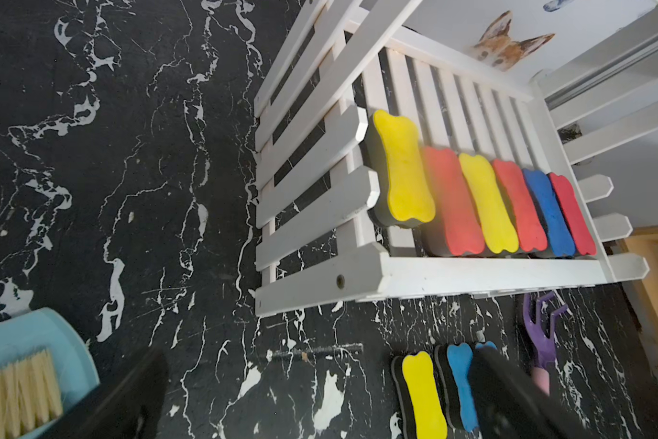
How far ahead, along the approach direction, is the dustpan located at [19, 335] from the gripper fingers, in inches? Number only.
2.9

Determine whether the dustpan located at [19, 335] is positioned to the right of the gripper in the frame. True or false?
false

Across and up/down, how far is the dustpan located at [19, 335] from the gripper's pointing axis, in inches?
left by 7.3 and down by 3.1

